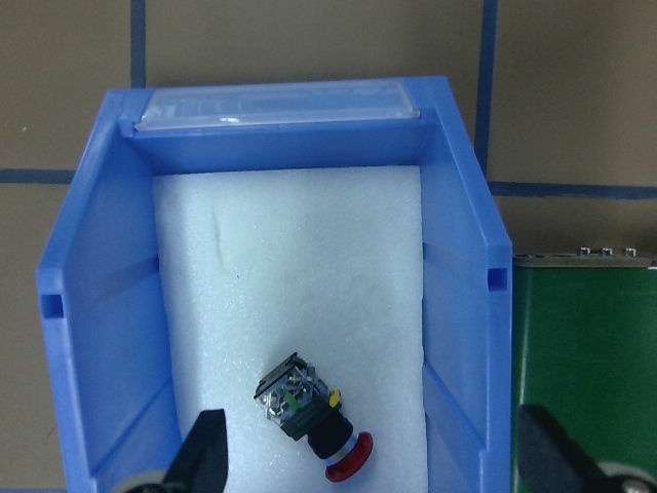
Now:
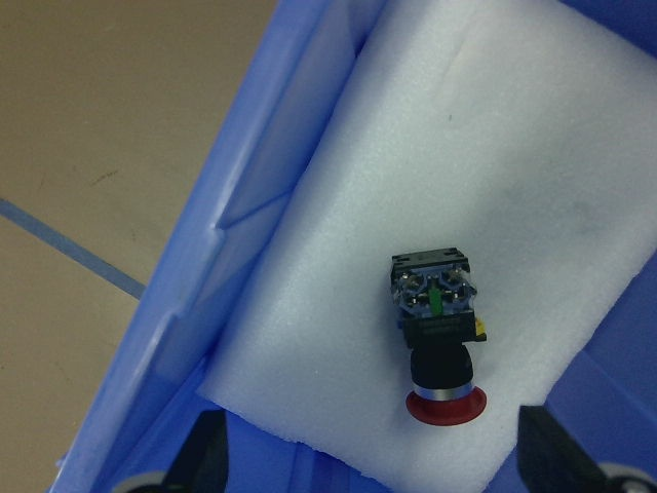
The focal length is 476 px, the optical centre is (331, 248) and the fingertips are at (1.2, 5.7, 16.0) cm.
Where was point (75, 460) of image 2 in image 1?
out of view
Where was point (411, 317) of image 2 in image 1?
[284, 422]
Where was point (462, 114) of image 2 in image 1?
[244, 270]
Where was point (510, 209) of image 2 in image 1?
[314, 306]
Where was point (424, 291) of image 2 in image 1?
[281, 400]
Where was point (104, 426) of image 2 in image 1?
out of view
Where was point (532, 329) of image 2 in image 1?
[381, 371]
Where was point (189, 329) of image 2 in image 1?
out of view
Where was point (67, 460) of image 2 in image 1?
out of view
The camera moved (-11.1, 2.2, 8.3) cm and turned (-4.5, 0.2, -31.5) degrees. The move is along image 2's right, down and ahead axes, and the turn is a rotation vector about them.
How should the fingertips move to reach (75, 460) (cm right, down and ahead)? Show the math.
Match in image 1: out of view, so can't triangulate
Depth by eye ~ 15.2 cm
Right of the camera = (x - centre x) * depth / focal length = (75 - 331) * 15.2 / 476 = -8.2 cm
Down from the camera = (y - centre y) * depth / focal length = (460 - 248) * 15.2 / 476 = 6.8 cm
From the fingertips = (right, down, depth) - fingertips = (-8.2, 6.8, 15.2) - (1.2, 5.7, 16.0) = (-9.4, 1.1, -0.8) cm
Would closing now pinch that exact spot? no
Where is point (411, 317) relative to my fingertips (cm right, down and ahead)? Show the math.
Match in image 1: (284, 422)
Lens distortion: small
Without the rotation = (284, 422) rotated by (4.5, -0.2, 31.5) degrees = (211, 334)
Parallax in x = 211 - 411 = -200 px
Pixels from centre = 211 - 331 = -120 px
Depth = (focal length * move right - pixels from centre * move ahead) / parallax = (476 * (-11.1) - (-120) * 8.3) / (-200) = (-5283.6 - (-996)) / (-200) = -4287.6 / (-200) = 21.4 cm
Right of the camera = (x - centre x) * depth / focal length = (411 - 331) * 21.4 / 476 = 3.6 cm
Down from the camera = (y - centre y) * depth / focal length = (317 - 248) * 21.4 / 476 = 3.1 cm
From the fingertips = (right, down, depth) - fingertips = (3.6, 3.1, 21.4) - (1.2, 5.7, 16.0) = (2.4, -2.6, 5.4) cm
Would closing now pinch that exact spot? no
